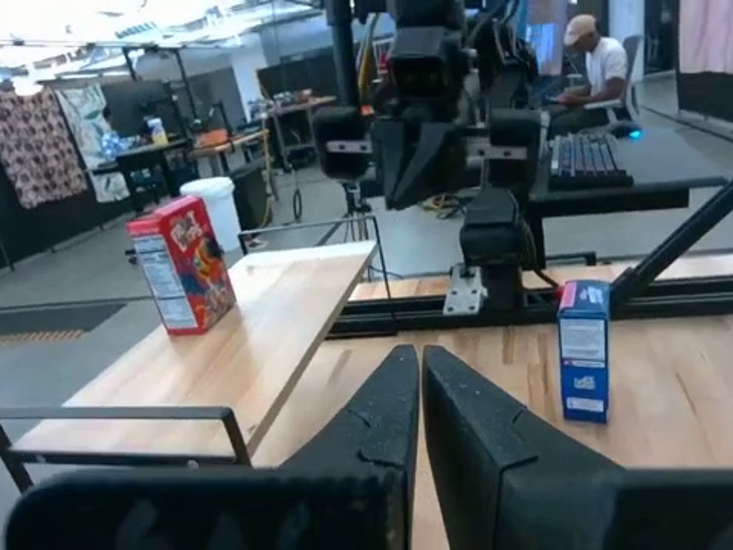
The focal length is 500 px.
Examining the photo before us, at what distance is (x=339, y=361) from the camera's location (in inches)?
26.75

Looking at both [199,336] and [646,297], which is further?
[646,297]

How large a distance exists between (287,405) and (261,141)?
485.1 centimetres

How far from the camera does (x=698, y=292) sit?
2.065 feet

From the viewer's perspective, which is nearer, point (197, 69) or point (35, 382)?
point (35, 382)

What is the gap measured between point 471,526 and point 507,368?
54.4 centimetres

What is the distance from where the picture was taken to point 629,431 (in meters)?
0.46

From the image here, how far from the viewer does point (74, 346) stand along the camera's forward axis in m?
3.00

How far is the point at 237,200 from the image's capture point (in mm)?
3955

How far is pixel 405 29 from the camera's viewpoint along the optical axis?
0.39 m

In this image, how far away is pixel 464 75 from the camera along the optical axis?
388 millimetres

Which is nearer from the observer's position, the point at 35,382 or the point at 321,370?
the point at 321,370

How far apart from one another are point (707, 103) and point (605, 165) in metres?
5.29

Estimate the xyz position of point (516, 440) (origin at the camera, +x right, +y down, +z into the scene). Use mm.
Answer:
(20, 22, 64)

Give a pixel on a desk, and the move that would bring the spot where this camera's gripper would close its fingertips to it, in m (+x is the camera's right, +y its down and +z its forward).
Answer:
(660, 159), offset (0.640, -0.276, 0.973)

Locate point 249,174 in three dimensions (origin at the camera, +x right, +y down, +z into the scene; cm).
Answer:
(-98.7, -84.3, 419.6)

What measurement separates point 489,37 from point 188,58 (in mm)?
5115

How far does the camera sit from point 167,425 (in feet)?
1.16
